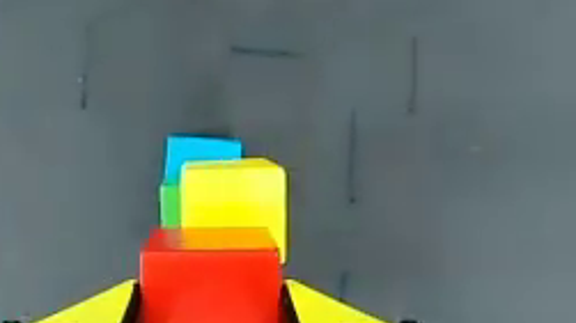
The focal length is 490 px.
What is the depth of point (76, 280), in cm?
22.0
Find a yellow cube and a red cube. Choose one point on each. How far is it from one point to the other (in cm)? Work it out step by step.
Yellow cube: pixel (235, 195), depth ≈ 13.8 cm
Red cube: pixel (212, 294), depth ≈ 9.7 cm
Difference across the image ≈ 1.5 cm
Depth difference = 13.8 - 9.7 = 4.1 cm
Distance = √(difference across the image² + depth difference²) = √(1.5² + 4.1²) = 4.4 cm
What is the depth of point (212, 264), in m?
0.10
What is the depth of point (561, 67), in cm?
24.4
